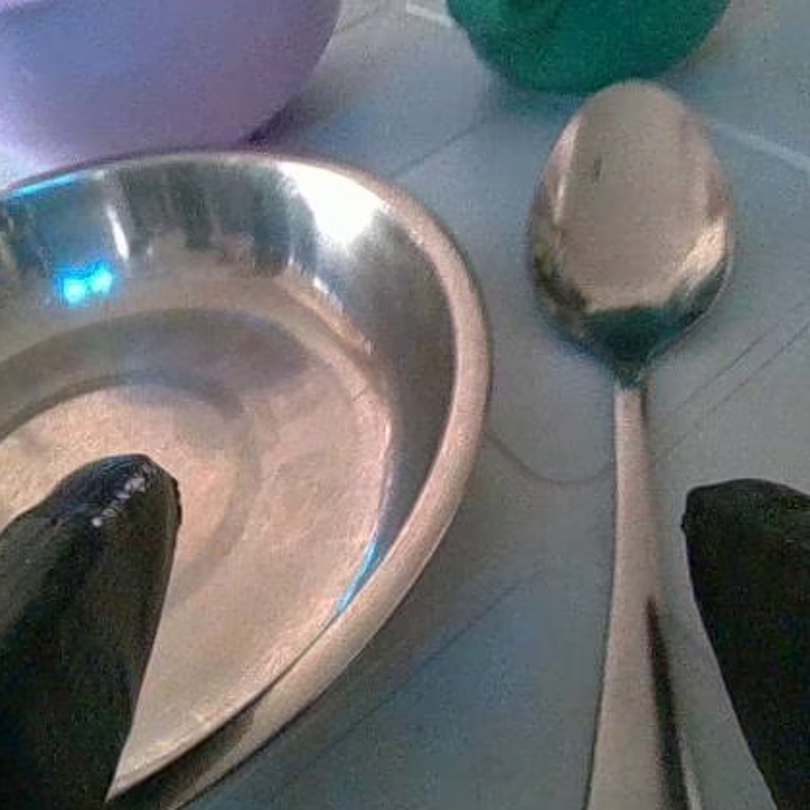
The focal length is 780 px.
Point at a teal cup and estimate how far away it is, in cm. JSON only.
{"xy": [587, 37], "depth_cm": 20.0}
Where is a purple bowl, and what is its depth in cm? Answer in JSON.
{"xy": [107, 68], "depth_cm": 18.7}
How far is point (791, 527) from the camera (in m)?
0.078
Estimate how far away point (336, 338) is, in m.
0.158
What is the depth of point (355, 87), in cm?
25.9
